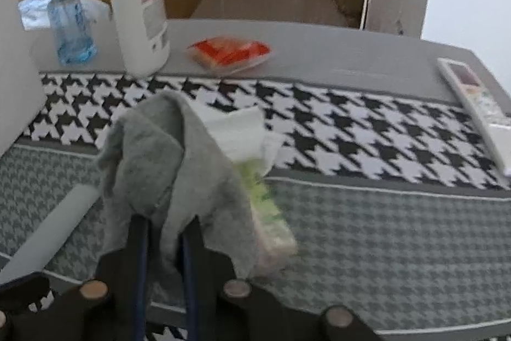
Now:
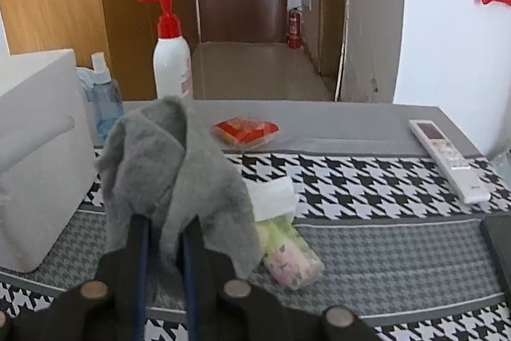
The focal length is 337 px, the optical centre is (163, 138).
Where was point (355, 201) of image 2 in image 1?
[362, 152]
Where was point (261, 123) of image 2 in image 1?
[247, 43]
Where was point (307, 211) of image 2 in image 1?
[293, 158]
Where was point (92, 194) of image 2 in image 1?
[34, 126]
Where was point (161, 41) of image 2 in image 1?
out of view
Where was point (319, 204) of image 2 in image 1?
[311, 151]
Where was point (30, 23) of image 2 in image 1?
out of view
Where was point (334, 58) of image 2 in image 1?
out of view
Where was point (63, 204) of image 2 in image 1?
out of view
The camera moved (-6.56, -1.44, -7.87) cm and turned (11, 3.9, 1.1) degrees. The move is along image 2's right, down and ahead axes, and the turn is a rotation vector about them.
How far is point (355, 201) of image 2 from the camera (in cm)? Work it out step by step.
Same point in image 1: (362, 152)
Lens distortion: too large to triangulate
Depth by eye ~ 31.4 cm
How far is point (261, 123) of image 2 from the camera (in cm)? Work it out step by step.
Same point in image 1: (247, 43)
Lens distortion: small
Corrected for the turn = (247, 43) rotated by (-11, -3.9, -1.1) degrees = (219, 110)
Disparity in x = 219 - 261 = -42 px
Pixels from centre = 219 - 163 = 56 px
Depth = (focal length * move right - pixels from centre * move ahead) / disparity = (337 * (-6.56) - 56 * (-7.87)) / (-42) = (-2210.72 - (-440.72)) / (-42) = -1770 / (-42) = 42.1 cm
